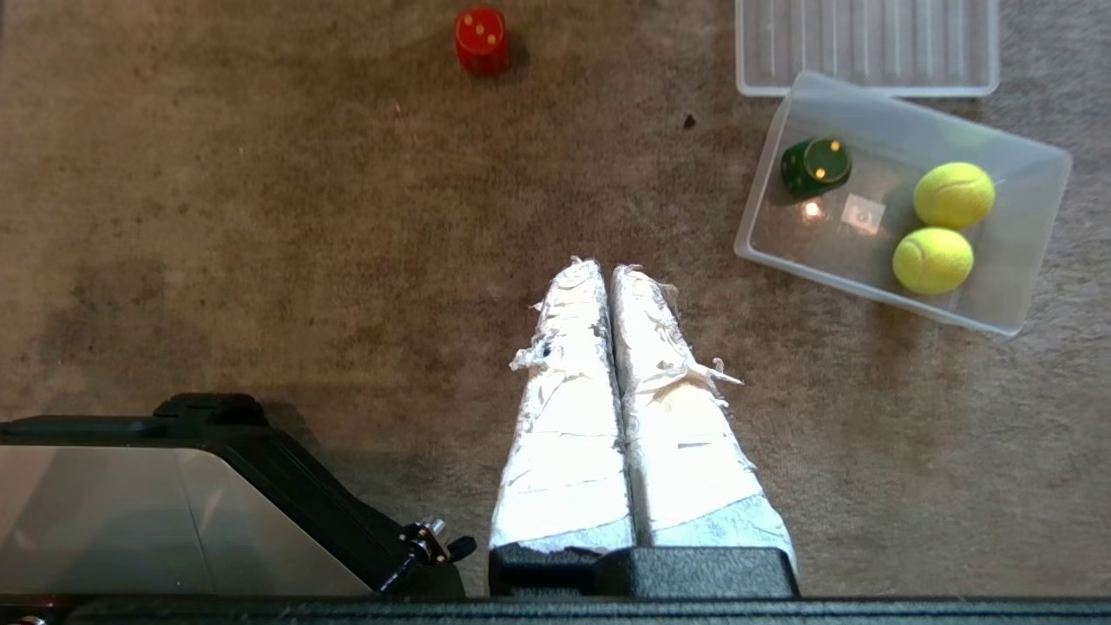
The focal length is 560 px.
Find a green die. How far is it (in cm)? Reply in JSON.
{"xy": [816, 166], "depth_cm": 52.7}
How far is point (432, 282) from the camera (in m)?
0.586
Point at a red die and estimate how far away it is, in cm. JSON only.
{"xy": [480, 29], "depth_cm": 54.1}
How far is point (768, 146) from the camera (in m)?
0.550
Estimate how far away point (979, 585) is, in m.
0.574
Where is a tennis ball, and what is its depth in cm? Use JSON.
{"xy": [931, 263], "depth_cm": 52.3}
